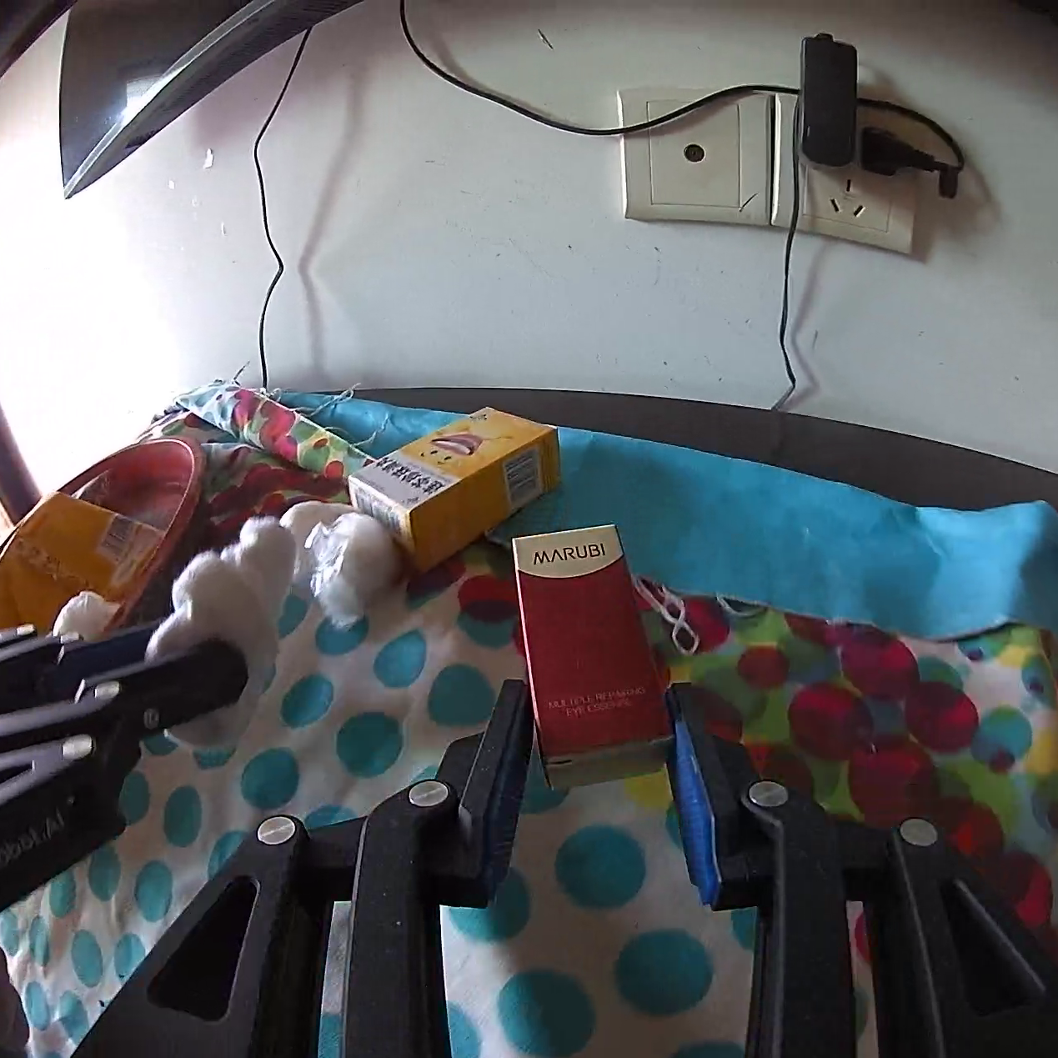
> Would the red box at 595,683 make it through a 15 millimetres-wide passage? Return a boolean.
false
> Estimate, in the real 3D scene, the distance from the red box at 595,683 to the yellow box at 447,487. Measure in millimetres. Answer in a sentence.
Measured point to point, the red box at 595,683 and the yellow box at 447,487 are 117 millimetres apart.
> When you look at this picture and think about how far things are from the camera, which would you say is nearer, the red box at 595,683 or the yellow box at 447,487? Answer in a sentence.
Of the red box at 595,683 and the yellow box at 447,487, the one in front from the camera's view is the red box.
